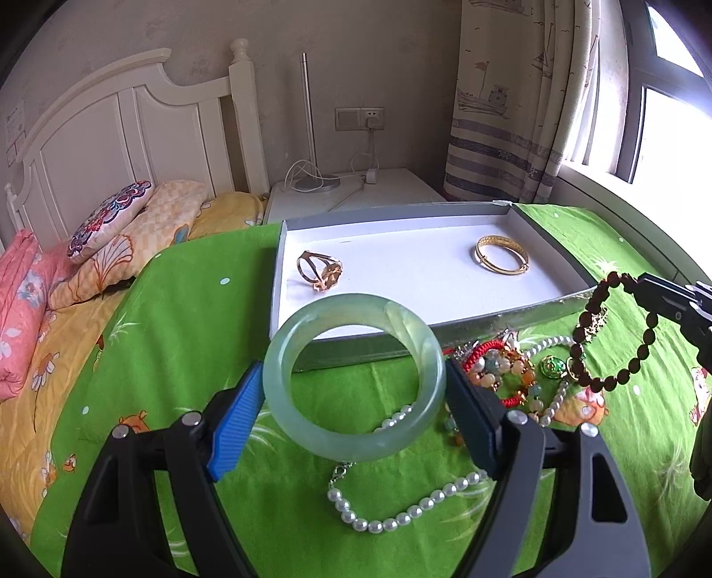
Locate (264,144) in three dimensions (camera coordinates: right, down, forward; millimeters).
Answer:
(-317, -518, 815)

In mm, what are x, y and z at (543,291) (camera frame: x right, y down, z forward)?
(184, -2, 224)

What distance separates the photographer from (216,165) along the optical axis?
0.787 m

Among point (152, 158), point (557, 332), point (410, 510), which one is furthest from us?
point (152, 158)

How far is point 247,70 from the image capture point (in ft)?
1.928

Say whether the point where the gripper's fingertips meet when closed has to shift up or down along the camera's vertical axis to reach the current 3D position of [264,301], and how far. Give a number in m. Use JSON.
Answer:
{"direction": "up", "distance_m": 0.028}

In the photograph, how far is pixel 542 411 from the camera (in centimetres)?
13.8

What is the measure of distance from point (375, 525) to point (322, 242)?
0.260 m

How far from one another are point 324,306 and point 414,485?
109mm

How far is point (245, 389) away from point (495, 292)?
0.715ft

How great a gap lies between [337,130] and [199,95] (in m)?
0.505

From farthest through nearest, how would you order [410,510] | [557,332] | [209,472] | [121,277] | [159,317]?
[121,277], [159,317], [557,332], [410,510], [209,472]

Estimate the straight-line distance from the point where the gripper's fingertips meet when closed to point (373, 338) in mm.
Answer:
35

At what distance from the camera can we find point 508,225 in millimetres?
309

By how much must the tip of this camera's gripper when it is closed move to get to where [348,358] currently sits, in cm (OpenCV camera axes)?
(-0.4, 0.7, 4.3)

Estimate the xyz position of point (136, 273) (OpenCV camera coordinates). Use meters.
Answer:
(-0.525, -0.049, 0.502)

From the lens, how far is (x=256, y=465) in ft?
0.422

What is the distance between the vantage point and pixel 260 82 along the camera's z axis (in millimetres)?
667

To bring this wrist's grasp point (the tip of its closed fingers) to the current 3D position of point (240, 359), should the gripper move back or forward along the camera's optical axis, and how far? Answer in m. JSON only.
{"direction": "forward", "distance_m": 0.055}

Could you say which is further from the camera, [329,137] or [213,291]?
[329,137]

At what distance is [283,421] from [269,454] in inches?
2.68

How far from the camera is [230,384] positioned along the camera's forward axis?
16.9cm

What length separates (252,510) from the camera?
0.107m

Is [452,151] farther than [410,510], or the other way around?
[452,151]

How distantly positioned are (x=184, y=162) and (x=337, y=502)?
1031mm

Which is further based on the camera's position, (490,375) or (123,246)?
(123,246)

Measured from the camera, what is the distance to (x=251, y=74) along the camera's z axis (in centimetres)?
60.1
